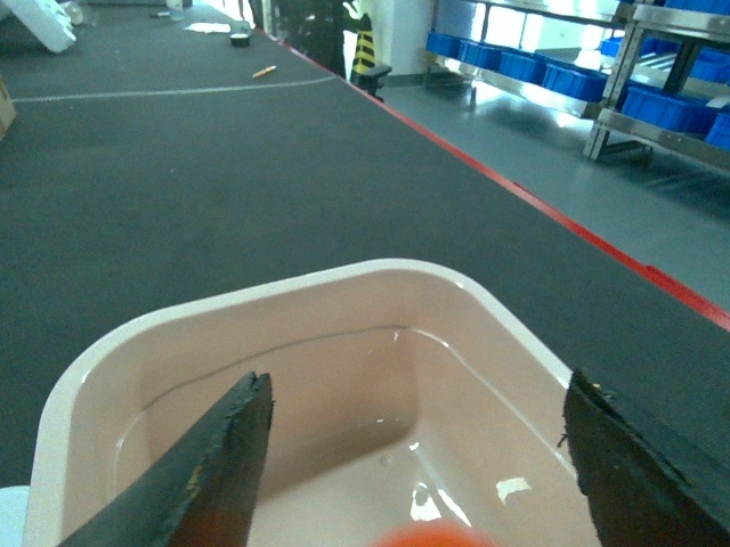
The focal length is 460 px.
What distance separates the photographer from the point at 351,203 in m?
0.702

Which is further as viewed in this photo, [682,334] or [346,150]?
[346,150]

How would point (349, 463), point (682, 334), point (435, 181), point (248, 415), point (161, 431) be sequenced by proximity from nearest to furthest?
1. point (248, 415)
2. point (161, 431)
3. point (349, 463)
4. point (682, 334)
5. point (435, 181)

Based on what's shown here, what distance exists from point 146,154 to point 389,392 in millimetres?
702

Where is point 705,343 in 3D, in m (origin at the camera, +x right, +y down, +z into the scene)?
(0.344, 0.063, 0.479)

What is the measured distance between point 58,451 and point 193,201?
555 millimetres

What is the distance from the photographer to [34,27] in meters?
1.318

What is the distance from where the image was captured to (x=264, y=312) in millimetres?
264

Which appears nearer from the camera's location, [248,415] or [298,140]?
[248,415]

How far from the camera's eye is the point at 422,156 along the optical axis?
2.847ft

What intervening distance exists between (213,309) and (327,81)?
3.830ft

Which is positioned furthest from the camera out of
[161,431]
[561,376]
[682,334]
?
[682,334]

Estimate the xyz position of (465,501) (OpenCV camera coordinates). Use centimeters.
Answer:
(6.0, 14.8, 31.0)

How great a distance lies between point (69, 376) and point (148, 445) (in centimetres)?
7.1

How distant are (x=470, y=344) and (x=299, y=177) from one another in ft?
1.842

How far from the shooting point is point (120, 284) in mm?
509

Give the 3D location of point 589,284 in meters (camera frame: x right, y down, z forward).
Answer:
(0.258, 0.000, 0.558)

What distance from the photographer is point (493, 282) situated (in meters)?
0.553

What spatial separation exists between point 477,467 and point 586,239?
45.0cm

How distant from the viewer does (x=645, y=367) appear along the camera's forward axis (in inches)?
17.61

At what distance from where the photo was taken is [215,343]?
0.260m

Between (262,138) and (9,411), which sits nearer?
(9,411)

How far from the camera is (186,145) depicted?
33.48 inches
